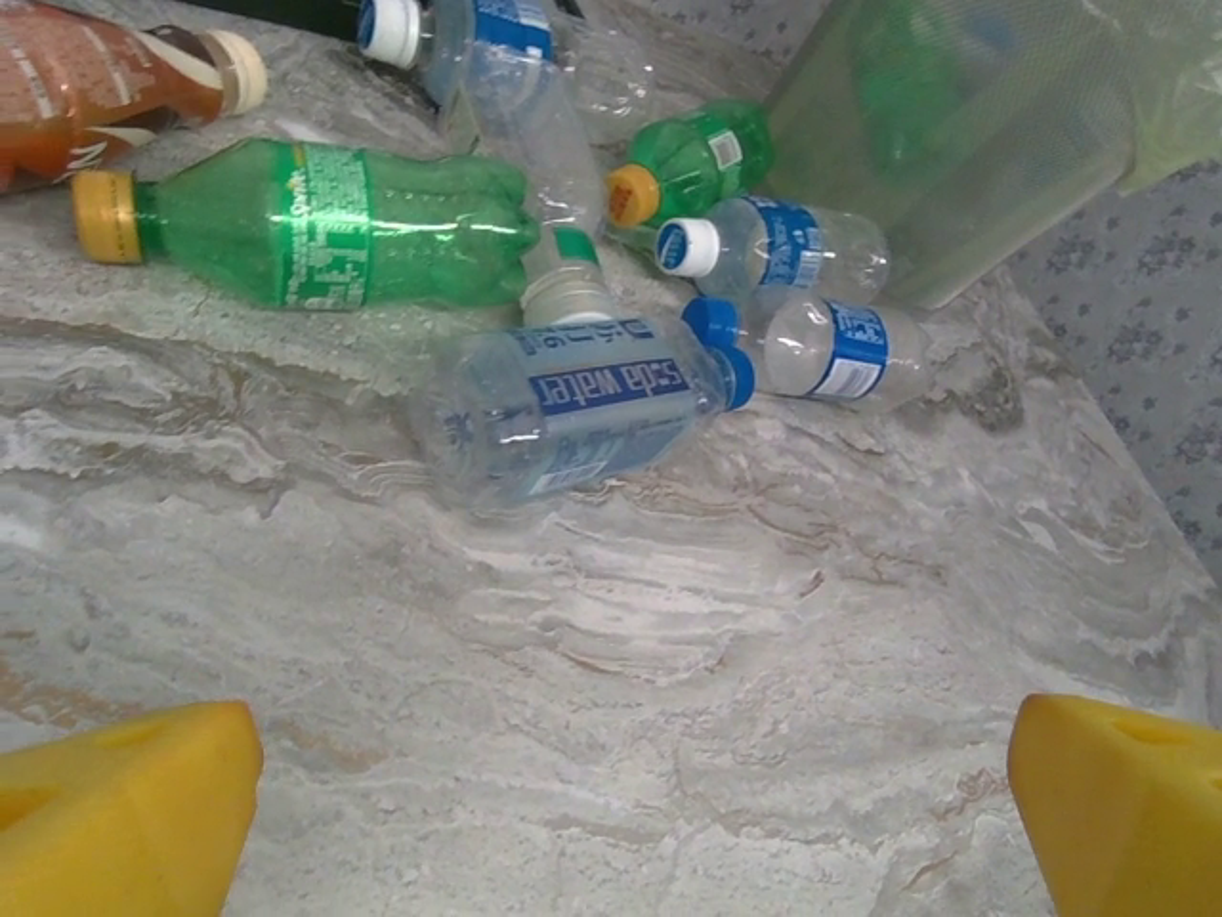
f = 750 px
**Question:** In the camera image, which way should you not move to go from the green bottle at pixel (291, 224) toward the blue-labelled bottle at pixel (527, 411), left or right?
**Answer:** Left

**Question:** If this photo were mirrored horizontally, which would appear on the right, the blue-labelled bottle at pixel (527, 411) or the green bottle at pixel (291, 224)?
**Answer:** The green bottle

